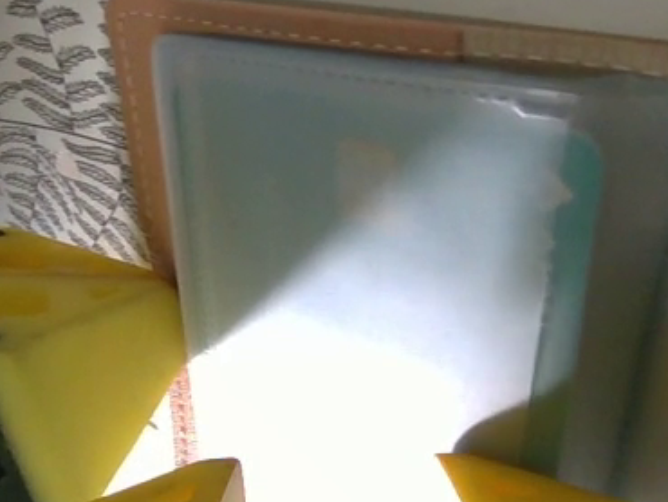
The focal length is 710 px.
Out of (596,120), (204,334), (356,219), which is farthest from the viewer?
(204,334)

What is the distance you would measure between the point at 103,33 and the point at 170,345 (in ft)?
0.178

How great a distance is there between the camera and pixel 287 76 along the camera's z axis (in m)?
0.086

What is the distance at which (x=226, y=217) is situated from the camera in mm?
103

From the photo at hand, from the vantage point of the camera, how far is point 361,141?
8.3 cm

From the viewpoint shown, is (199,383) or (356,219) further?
(199,383)

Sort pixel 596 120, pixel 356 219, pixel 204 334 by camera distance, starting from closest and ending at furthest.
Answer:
pixel 596 120 → pixel 356 219 → pixel 204 334

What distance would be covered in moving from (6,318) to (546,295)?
0.241ft

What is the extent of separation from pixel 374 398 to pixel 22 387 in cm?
4.8

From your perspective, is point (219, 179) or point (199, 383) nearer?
point (219, 179)

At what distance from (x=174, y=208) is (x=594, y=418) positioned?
67 mm

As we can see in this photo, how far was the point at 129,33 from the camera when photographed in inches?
4.41

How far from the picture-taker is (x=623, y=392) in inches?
3.29

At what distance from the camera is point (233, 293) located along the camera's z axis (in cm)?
10.8

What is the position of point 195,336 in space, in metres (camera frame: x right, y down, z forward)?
(-0.023, 0.014, 0.119)

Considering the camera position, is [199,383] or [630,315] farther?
[199,383]

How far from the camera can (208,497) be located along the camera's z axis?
79 mm

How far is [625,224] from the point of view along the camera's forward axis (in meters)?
0.072

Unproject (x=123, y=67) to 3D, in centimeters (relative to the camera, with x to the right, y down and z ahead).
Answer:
(-3.5, -3.1, 11.6)

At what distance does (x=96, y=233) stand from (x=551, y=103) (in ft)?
0.331

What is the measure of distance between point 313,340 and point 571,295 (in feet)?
0.128

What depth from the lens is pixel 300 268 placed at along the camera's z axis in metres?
0.097

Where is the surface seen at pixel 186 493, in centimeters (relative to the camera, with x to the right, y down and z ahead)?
(-1.7, 2.7, 8.0)
